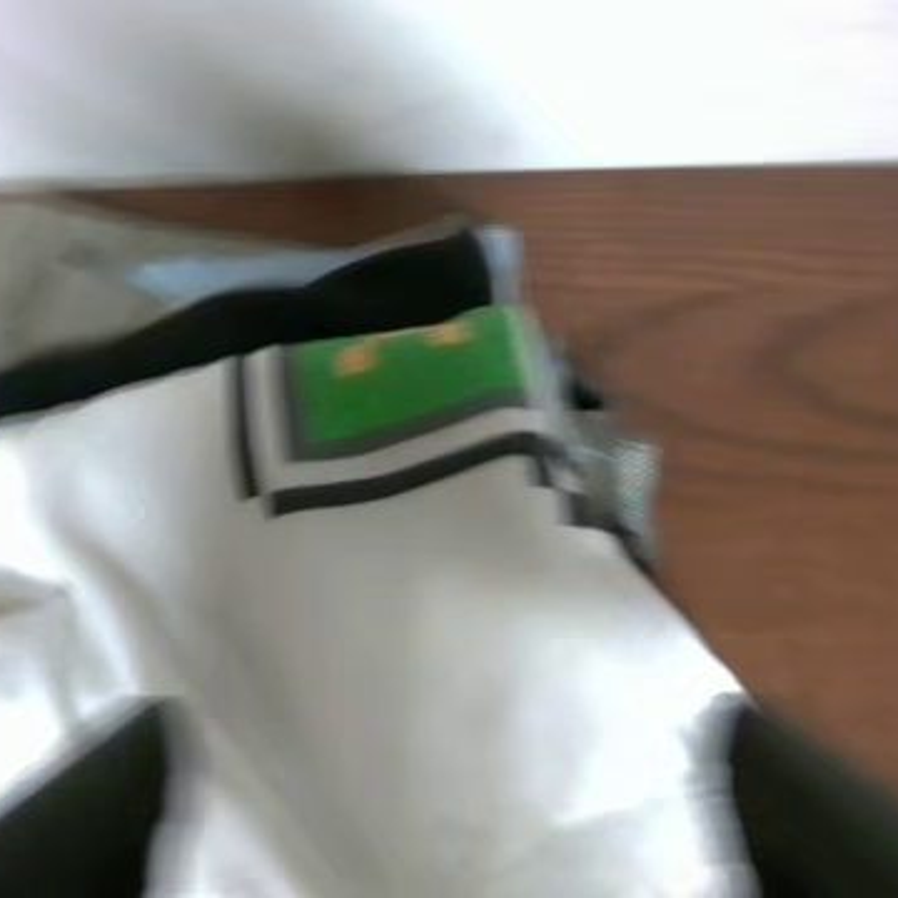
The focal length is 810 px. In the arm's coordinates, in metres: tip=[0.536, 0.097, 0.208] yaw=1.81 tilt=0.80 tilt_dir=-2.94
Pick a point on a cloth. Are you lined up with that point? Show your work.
Cloth: pixel (270, 545)
Spot straight below the gripper: (427, 736)
Gap right in the image ≈ -0.040 m
Gap up in the image ≈ 0.045 m
Image right, in the arm's axes = (cos(yaw), sin(yaw)) = (cos(1.81), sin(1.81)) = (-0.237, 0.972)
Image up, in the arm's axes = (-sin(yaw), cos(yaw)) = (-0.972, -0.237)
Move = gap right · image right + gap up · image up = -0.040 · (-0.237, 0.972) + 0.045 · (-0.972, -0.237) = (-0.034, -0.050) m
Target = tip + move = (0.536, 0.097) + (-0.034, -0.050) = (0.502, 0.047) m
Distance to move = √((-0.034)² + (-0.050)²) = 0.060 m
Lined up (within 0.02 m)? 0.060 ≥ 0.02, so no
